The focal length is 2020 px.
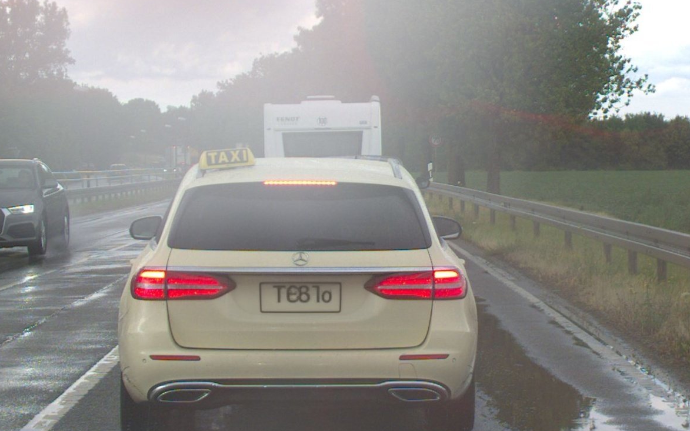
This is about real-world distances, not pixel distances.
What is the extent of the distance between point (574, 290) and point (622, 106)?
167ft

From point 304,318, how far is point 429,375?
0.65m

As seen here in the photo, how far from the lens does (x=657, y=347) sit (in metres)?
15.3

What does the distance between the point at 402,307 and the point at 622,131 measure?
6237 cm

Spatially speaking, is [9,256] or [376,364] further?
[9,256]

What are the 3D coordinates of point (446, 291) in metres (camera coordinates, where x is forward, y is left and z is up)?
(9.61, -0.48, -0.36)

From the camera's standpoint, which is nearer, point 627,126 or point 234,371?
point 234,371

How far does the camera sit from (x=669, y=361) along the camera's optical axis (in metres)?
14.4

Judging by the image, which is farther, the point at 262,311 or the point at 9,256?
the point at 9,256

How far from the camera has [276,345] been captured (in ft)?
31.2

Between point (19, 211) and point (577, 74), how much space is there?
41471 mm

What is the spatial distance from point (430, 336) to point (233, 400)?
3.20 feet

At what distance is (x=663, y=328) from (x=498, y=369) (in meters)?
6.91

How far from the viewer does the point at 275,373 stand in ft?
30.9

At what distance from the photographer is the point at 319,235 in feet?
31.4

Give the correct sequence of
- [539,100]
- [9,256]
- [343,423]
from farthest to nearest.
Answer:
[539,100], [9,256], [343,423]

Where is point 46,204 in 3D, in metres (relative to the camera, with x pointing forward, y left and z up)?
(32.92, 4.85, 0.18)

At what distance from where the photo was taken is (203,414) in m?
9.50

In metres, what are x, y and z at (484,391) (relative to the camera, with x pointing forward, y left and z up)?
(9.95, -0.69, -0.87)

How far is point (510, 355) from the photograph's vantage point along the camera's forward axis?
943 cm

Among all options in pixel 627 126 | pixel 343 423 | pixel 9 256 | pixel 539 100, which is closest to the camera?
pixel 343 423

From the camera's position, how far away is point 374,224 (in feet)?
31.3

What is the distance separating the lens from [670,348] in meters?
15.2
